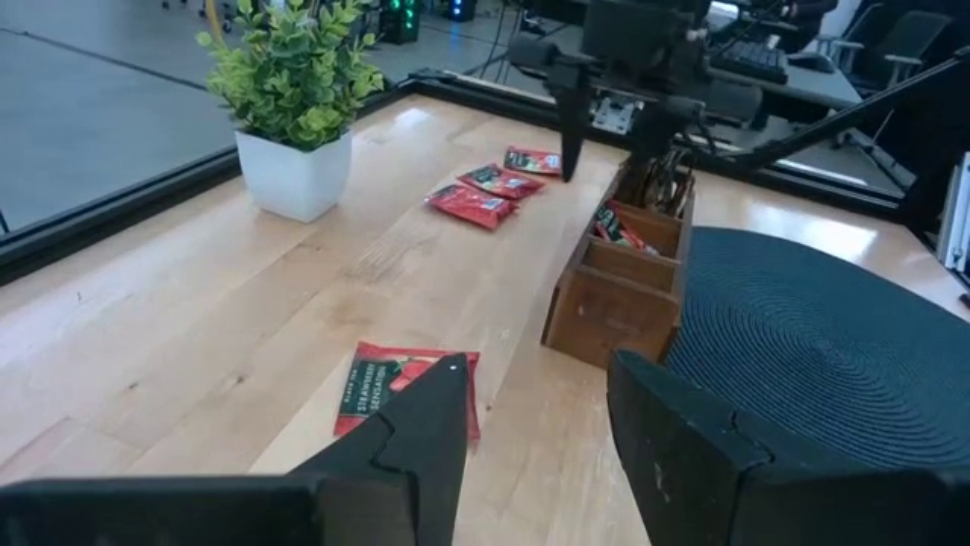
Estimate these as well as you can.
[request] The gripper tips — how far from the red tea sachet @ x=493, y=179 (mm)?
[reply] 440
